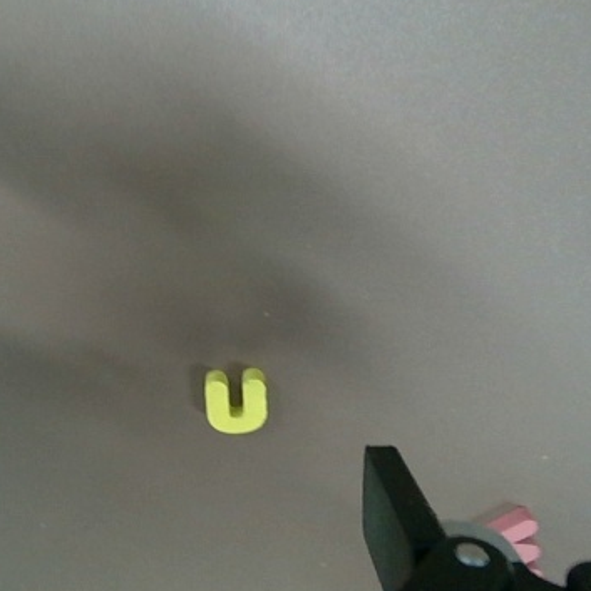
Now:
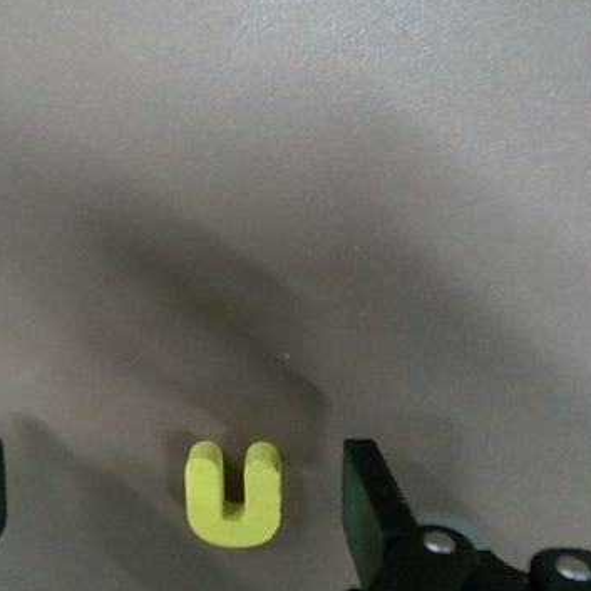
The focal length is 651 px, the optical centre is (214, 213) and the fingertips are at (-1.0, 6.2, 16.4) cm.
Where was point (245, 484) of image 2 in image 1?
[243, 394]
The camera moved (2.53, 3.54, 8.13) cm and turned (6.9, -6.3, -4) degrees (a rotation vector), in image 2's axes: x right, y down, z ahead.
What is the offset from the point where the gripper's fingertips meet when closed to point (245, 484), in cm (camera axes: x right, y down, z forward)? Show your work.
Same point in image 1: (243, 394)
Lens distortion: small
Without the rotation = (243, 394) rotated by (-6.9, 6.3, 4) degrees = (302, 488)
Disparity in x = 302 - 245 = 57 px
Pixels from centre = 302 - 214 = 88 px
Depth = (focal length · move right - pixels from centre · move ahead) / disparity = (651 · 2.53 - 88 · 8.13) / 57 = (1647.03 - 715.44) / 57 = 931.59 / 57 = 16.3 cm
Right of the camera = (x - centre x) · depth / focal length = (245 - 214) · 16.3 / 651 = 0.8 cm
Down from the camera = (y - centre y) · depth / focal length = (484 - 213) · 16.3 / 651 = 6.8 cm
From the fingertips = (right, down, depth) - fingertips = (0.8, 6.8, 16.3) - (-1.0, 6.2, 16.4) = (1.8, 0.6, -0.1) cm
Between the fingers? yes
